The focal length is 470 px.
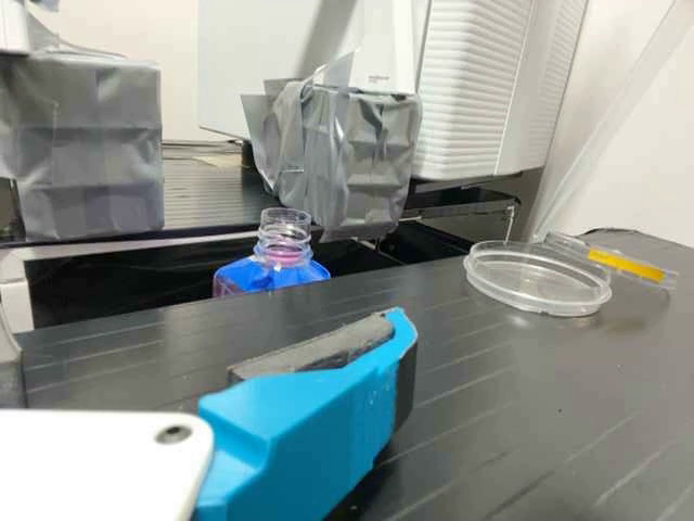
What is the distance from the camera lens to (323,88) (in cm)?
40.4

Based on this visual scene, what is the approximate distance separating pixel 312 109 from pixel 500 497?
0.34 metres

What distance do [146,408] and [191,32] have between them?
100.0cm

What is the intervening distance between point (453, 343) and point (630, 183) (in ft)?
1.72

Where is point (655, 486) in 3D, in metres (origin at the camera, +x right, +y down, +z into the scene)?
(0.105, 0.077, 0.163)

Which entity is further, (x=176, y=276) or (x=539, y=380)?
(x=176, y=276)

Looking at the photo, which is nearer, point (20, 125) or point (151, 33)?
point (20, 125)

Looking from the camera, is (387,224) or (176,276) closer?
(387,224)

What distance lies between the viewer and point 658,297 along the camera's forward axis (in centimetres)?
34.1

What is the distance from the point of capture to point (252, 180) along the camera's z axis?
58.4 cm

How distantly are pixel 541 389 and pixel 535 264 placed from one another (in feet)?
0.58

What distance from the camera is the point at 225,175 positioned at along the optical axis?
598mm

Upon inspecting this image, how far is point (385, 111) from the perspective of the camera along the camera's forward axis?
0.40m

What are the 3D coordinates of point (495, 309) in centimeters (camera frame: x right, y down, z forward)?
(9.1, 3.0, 29.2)

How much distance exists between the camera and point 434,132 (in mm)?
449

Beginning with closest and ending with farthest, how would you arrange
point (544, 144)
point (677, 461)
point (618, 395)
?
point (677, 461)
point (618, 395)
point (544, 144)

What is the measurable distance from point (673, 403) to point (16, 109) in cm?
37.7

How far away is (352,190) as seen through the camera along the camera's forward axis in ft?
1.35

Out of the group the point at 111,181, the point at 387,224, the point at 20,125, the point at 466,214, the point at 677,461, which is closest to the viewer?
the point at 677,461

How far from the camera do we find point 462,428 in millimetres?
182

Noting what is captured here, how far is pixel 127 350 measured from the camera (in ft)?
0.69

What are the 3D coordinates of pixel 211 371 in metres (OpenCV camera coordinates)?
(-0.057, 0.047, 0.201)

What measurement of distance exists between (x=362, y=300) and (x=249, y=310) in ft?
0.22
